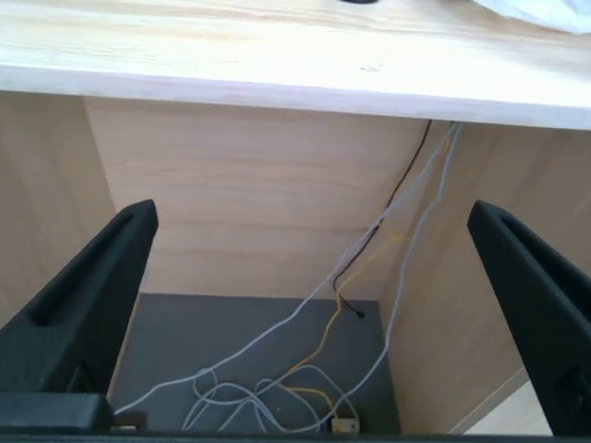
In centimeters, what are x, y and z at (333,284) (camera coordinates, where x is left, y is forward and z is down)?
(-11.2, 122.1, 19.3)

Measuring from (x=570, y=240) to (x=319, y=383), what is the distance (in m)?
0.76

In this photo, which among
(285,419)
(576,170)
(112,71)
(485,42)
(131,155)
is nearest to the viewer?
(112,71)

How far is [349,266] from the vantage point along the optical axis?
1.16 m

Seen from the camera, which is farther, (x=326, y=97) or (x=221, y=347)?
(x=221, y=347)

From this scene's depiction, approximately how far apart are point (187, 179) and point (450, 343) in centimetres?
67.4

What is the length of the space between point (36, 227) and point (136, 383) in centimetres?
58.3

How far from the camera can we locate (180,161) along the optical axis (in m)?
0.90

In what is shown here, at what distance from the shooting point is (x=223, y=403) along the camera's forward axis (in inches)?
40.97

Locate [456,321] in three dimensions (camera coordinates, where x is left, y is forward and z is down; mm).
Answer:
(-323, 817, 203)

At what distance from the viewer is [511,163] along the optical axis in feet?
2.18

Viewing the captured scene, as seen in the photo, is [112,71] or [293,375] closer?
[112,71]

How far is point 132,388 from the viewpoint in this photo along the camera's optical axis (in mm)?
1035

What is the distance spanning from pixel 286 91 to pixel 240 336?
1030mm

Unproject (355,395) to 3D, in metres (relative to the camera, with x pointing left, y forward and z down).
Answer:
(-0.162, 1.094, 0.476)

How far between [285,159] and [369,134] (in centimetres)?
19.1

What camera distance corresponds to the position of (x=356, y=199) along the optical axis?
990 mm

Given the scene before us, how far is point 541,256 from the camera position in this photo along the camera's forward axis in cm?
10.7

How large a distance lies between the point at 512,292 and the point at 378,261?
1.06 metres

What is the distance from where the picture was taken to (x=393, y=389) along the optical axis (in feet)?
3.66

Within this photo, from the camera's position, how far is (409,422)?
1.01m

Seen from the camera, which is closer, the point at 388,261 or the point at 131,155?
the point at 131,155

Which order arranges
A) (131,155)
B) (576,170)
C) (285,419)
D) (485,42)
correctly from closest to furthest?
(485,42)
(576,170)
(131,155)
(285,419)
